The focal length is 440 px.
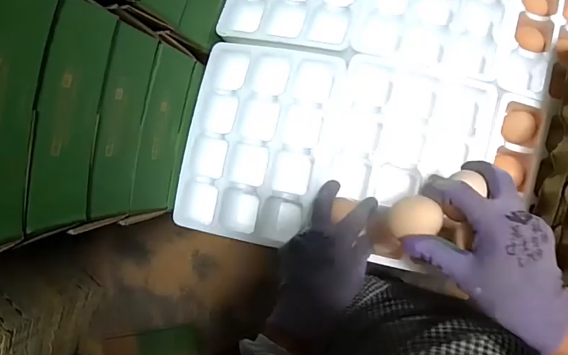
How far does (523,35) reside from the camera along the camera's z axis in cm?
49.4

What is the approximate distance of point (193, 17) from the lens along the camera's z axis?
509 millimetres

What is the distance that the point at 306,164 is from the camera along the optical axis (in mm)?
544

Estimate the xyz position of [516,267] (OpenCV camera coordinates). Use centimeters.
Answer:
(16.2, 6.2, 27.3)

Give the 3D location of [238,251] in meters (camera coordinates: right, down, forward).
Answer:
(-0.149, 0.230, 1.399)

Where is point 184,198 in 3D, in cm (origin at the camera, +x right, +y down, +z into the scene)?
(-13.3, 2.4, 57.6)

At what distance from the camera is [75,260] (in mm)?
1541

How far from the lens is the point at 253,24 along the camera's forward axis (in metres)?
0.564

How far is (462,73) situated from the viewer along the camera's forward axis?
54.4cm

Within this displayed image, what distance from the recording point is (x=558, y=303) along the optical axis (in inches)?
10.20

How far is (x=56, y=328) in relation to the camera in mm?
1319

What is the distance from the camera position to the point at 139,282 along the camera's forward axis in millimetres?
1559
